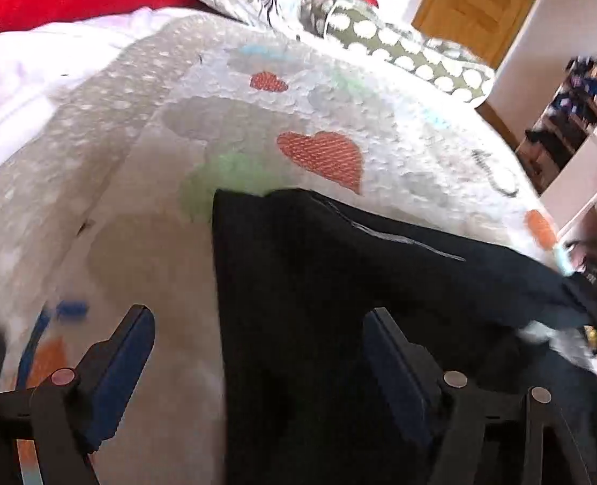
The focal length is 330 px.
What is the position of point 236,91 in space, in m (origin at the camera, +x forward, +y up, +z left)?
(0.333, 0.166, 0.065)

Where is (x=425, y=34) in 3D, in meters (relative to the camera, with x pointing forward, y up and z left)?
(2.232, 1.710, -1.120)

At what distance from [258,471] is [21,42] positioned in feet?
1.835

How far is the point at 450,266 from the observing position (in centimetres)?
23.5

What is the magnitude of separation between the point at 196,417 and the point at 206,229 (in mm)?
123

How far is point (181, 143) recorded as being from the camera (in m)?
0.261

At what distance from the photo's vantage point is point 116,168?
22.2 cm

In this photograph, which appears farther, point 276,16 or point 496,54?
point 496,54

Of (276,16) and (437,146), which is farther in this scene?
(276,16)

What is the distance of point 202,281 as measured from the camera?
19.5 cm

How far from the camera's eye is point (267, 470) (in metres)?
0.139

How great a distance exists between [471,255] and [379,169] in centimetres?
13.3

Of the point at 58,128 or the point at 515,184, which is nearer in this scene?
the point at 58,128

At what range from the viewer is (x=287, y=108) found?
0.346m

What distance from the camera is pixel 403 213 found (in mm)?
304

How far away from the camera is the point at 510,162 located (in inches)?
20.23

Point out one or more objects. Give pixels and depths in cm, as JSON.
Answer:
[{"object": "patterned quilt", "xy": [154, 179], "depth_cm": 22.8}, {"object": "blue strap", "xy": [68, 308], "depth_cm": 15.2}]

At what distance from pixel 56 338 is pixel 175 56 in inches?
13.85
